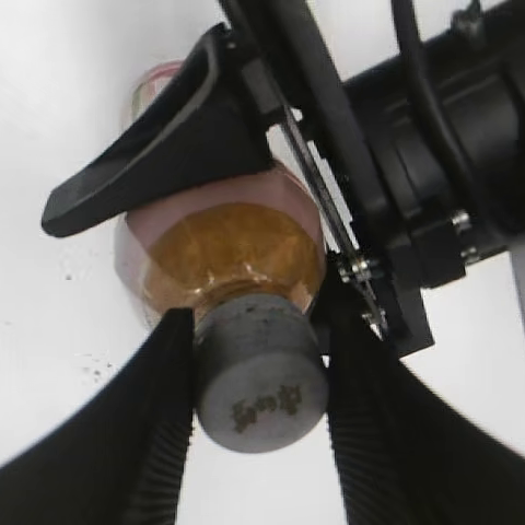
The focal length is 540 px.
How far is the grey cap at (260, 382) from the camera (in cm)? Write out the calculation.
Actual size ≈ 3.2 cm
Edge pixels: (257, 294), (264, 450)
Apparent size = √((264 - 257)² + (450 - 294)²) = 156 px
Depth = focal length × actual size / apparent size = 540 × 3.2 / 156 = 11.1 cm
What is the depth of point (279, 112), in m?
0.137
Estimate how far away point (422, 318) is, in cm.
18.5
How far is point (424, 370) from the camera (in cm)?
42.5
